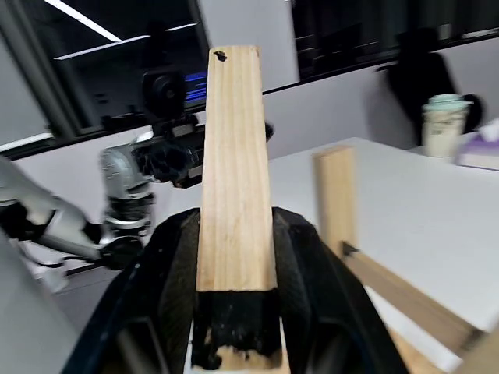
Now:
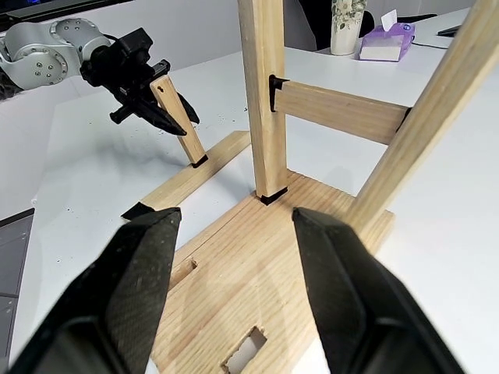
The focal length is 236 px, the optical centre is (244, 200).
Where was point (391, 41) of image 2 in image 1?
[497, 152]
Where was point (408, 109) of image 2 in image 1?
[475, 332]
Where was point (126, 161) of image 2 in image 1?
hidden
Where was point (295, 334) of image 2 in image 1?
out of view
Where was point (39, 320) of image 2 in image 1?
out of view
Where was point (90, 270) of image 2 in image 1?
on the gripper
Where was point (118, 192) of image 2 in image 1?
hidden
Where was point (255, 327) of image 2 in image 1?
out of view
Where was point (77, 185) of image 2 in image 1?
hidden
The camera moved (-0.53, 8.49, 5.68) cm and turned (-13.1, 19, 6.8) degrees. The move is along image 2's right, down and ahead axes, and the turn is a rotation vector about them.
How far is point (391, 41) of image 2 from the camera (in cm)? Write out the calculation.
Same point in image 1: (497, 152)
Lens distortion: small
Corrected for the turn = (497, 152) rotated by (13.1, -19, -6.8) degrees = (373, 89)
Parallax in y = 89 - 41 = 48 px
Pixels from centre = 89 - 200 = -111 px
Depth = (focal length × move down - pixels from centre × move ahead) / parallax = (236 × 8.49 - (-111) × 5.68) / 48 = (2003.64 - (-630.48)) / 48 = 2634.12 / 48 = 54.9 cm
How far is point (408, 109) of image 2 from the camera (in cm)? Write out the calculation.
Same point in image 1: (475, 332)
Lens distortion: small
Corrected for the turn = (475, 332) rotated by (13.1, -19, -6.8) degrees = (353, 233)
Parallax in y = 233 - 109 = 124 px
Pixels from centre = 233 - 200 = 33 px
Depth = (focal length × move down - pixels from centre × move ahead) / parallax = (236 × 8.49 - 33 × 5.68) / 124 = (2003.64 - 187.44) / 124 = 1816.2 / 124 = 14.6 cm
